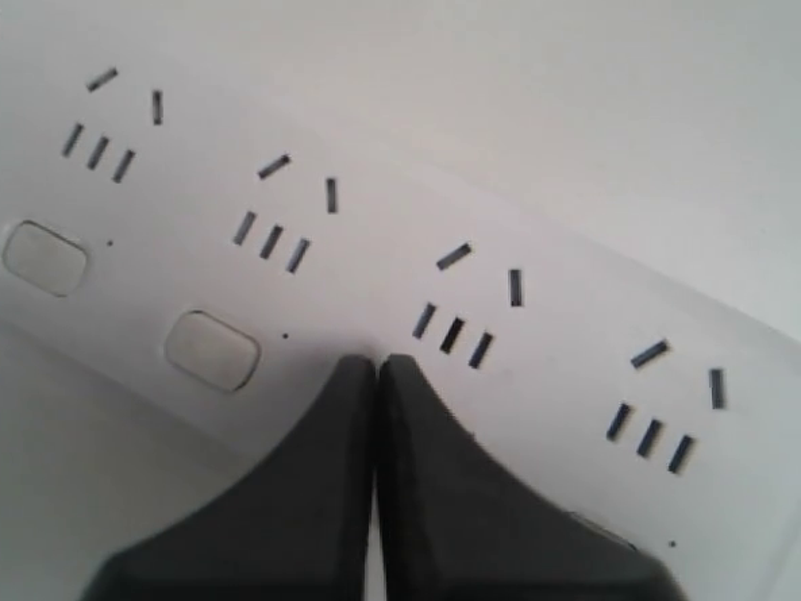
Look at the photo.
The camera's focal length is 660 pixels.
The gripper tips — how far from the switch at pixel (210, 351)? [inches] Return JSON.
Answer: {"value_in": 1.6}
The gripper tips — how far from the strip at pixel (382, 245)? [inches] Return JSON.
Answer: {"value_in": 1.5}
